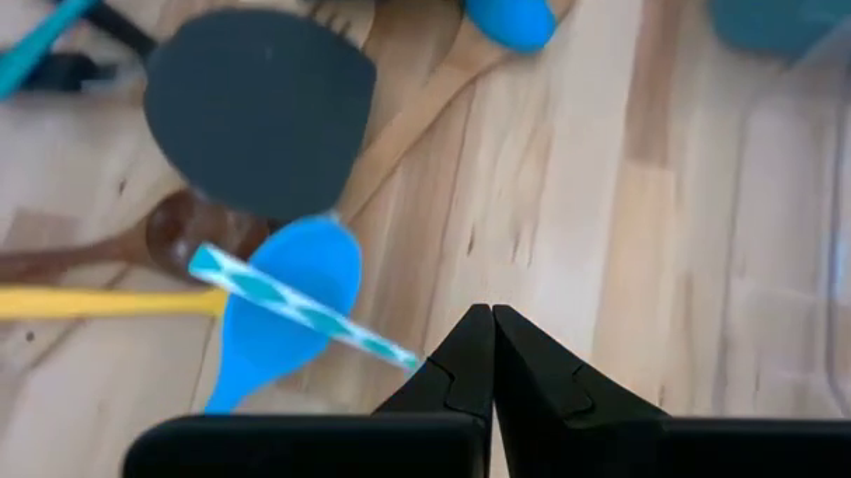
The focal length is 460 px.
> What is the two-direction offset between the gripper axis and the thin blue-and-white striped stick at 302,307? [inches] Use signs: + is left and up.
[+3.2, -1.9]
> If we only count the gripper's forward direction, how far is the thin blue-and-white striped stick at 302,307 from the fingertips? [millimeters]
99
